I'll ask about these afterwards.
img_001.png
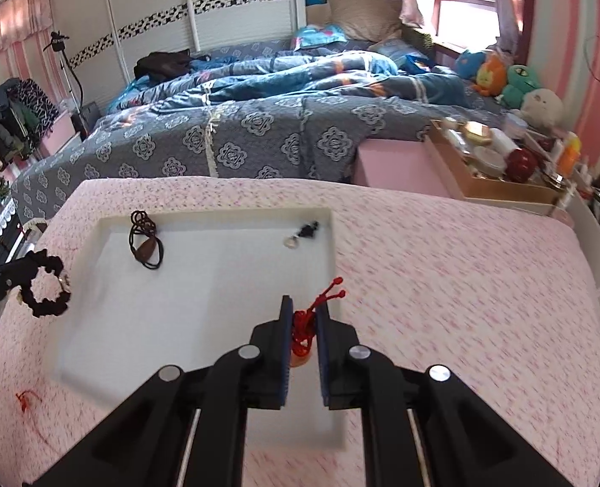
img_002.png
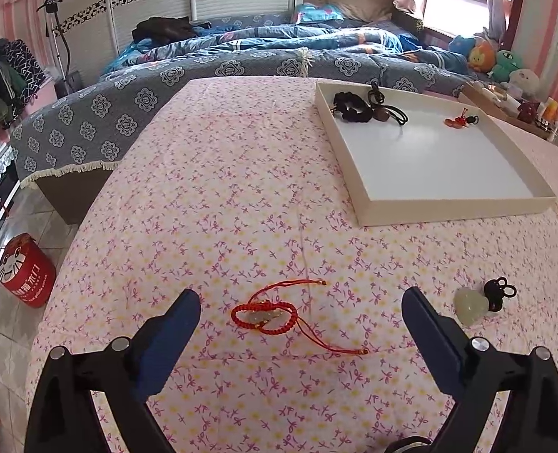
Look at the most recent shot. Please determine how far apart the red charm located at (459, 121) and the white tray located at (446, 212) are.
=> roughly 26.8 centimeters
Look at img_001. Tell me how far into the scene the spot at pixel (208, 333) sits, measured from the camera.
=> roughly 23.4 centimeters
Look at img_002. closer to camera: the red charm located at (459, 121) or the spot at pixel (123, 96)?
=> the red charm located at (459, 121)
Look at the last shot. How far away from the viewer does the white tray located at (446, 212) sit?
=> roughly 20.5 centimeters
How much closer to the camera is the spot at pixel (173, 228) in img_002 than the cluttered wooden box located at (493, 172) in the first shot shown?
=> 17.0 centimeters
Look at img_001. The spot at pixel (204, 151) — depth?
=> roughly 64.2 centimeters
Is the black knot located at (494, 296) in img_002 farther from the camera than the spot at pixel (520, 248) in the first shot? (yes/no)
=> no
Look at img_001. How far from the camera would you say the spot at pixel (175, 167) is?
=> roughly 67.4 centimeters
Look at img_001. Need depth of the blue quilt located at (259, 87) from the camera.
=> roughly 104.4 centimeters
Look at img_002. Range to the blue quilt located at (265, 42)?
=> roughly 114.9 centimeters
